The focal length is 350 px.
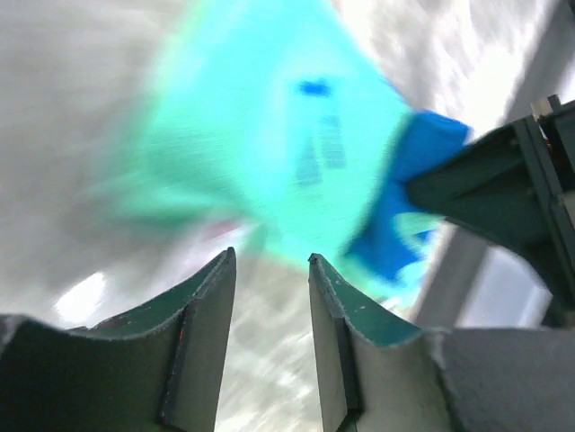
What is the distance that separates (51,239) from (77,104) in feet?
0.163

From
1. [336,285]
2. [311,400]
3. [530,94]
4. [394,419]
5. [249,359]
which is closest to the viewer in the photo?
[394,419]

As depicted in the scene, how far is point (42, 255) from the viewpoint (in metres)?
0.127

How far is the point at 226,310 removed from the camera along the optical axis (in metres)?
0.127

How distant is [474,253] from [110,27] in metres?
0.414

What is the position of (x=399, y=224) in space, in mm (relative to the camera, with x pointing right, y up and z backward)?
(70, -4, -219)

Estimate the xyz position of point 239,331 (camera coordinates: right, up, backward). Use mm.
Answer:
(-27, -66, -204)

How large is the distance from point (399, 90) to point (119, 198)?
0.187m

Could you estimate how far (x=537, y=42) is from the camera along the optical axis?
354 mm

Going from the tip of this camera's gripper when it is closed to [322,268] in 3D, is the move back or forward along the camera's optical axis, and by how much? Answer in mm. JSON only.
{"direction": "back", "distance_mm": 28}

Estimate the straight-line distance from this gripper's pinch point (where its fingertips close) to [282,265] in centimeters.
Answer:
6.2

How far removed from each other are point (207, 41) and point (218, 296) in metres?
0.102

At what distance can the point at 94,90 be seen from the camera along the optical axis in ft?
0.403

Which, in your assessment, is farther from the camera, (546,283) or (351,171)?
(351,171)

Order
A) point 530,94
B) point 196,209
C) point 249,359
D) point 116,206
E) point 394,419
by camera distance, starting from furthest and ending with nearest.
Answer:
point 530,94, point 249,359, point 196,209, point 116,206, point 394,419

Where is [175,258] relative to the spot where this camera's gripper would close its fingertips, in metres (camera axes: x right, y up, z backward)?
(-0.045, -0.001, -0.014)

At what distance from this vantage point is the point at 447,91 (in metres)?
0.273

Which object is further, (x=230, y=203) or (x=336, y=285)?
(x=230, y=203)

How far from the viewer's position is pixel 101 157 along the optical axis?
5.14 inches

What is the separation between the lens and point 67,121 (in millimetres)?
120

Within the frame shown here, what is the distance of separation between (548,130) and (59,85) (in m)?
0.202

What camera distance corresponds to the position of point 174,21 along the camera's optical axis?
13.3cm

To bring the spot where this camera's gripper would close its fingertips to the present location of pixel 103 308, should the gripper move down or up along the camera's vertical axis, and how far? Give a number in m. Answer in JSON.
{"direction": "down", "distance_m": 0.020}

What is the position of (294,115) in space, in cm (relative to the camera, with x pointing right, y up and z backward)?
(0.4, 5.3, -18.3)

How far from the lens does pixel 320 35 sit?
17.8cm

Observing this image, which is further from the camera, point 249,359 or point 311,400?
point 311,400

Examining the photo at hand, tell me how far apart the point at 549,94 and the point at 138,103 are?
47.8 centimetres
